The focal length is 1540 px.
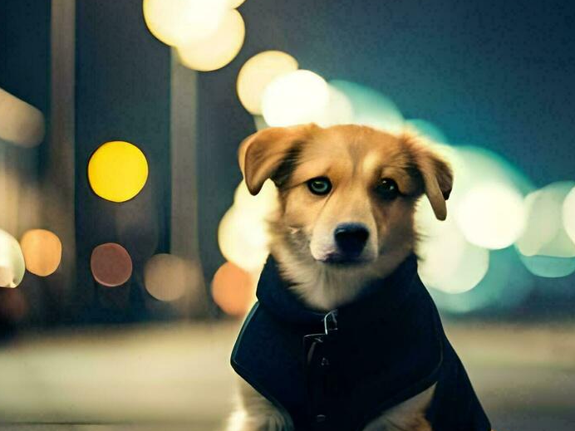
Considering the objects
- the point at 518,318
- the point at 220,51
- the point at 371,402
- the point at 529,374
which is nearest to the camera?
the point at 371,402

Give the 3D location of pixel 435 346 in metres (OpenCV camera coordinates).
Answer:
(0.46, 0.41, 4.79)

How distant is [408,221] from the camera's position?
16.1 feet

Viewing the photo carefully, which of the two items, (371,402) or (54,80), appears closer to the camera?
(371,402)

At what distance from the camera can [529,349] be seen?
30.9 m

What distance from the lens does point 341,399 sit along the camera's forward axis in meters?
4.69

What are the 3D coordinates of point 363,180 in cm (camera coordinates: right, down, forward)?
(24, -11, 478)

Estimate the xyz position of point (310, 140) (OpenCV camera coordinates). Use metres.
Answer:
(0.07, -0.24, 4.88)

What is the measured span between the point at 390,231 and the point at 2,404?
34.9 feet

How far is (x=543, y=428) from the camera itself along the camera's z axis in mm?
11753

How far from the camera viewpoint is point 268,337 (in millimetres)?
4788

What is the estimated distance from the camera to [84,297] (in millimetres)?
60106

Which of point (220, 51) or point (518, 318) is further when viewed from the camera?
point (518, 318)

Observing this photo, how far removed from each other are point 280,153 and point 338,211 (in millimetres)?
294

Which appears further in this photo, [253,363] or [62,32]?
[62,32]

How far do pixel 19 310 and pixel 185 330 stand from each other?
18.6m

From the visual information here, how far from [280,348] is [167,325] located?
58.2 meters

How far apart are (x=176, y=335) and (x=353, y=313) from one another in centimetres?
4006

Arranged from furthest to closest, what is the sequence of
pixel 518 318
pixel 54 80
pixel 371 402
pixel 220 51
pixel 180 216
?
pixel 518 318, pixel 180 216, pixel 54 80, pixel 220 51, pixel 371 402

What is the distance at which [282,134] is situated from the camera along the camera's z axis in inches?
192

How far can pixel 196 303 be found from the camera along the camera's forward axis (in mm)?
58333

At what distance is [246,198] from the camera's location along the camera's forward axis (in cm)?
536

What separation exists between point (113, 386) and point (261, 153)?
534 inches
